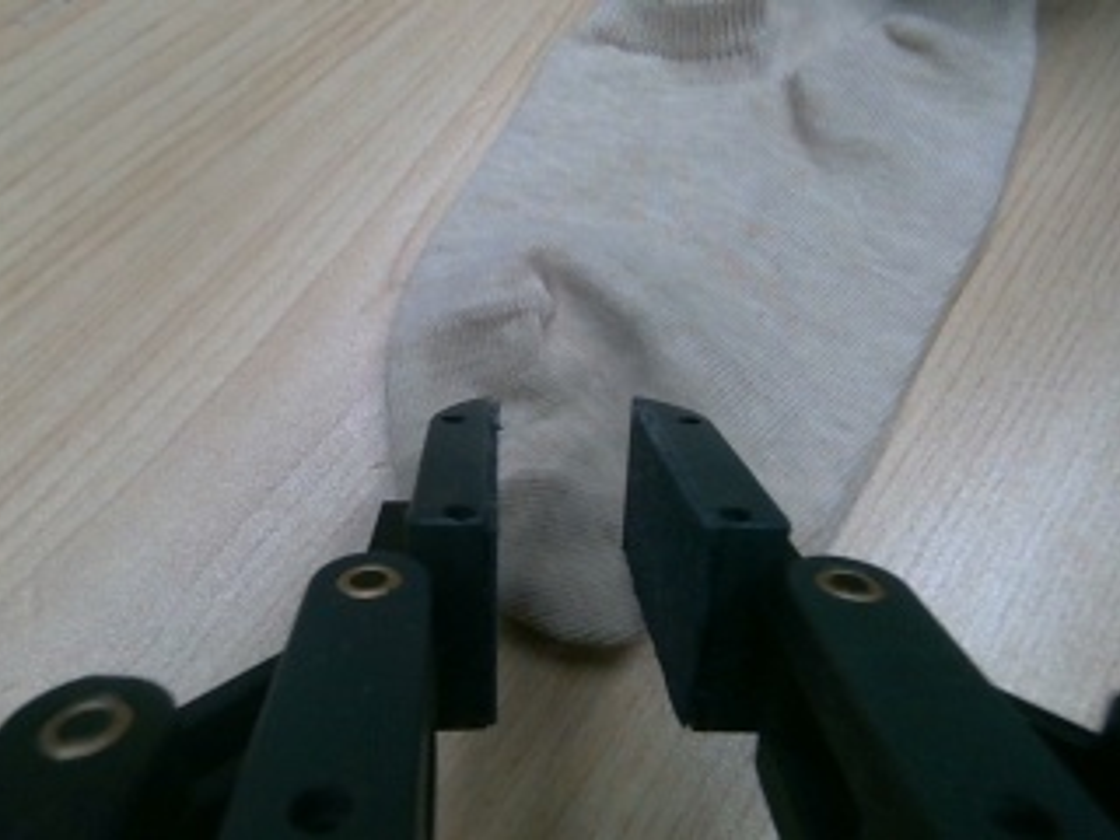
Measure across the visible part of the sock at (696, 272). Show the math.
Real span ~ 8.4 cm
Opposite edges: (479, 166), (910, 377)
Span in the image = sqrt((910 - 479)**2 + (377 - 166)**2) = 480 px
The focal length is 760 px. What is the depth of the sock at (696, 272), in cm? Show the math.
Depth = focal length * real span / span in the image = 760 * 8.4 / 480 = 13.3 cm
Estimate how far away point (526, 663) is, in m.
0.109
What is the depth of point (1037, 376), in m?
0.126
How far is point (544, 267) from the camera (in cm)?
11.5
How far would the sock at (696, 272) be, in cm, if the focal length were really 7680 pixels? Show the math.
Depth = focal length * real span / span in the image = 7680 * 8.4 / 480 = 134.4 cm
